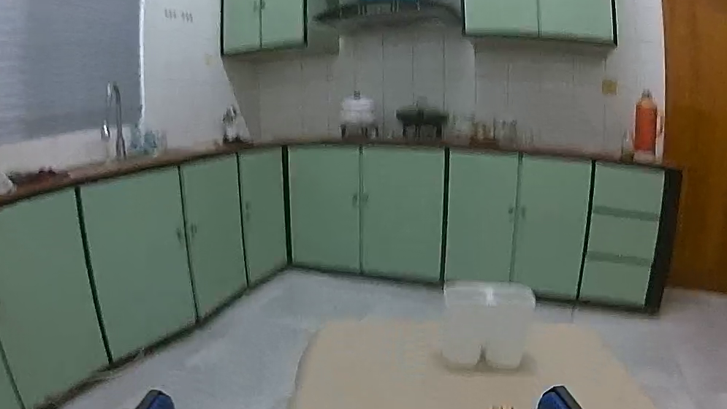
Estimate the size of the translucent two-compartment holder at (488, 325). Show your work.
Real span: about 13.9 cm
Opposite edges: (484, 361), (491, 282)
Span in pixels = sqrt((491 - 484)^2 + (361 - 282)^2) = 79 px
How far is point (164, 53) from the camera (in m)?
2.19
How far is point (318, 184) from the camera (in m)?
2.50
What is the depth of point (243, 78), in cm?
286.8
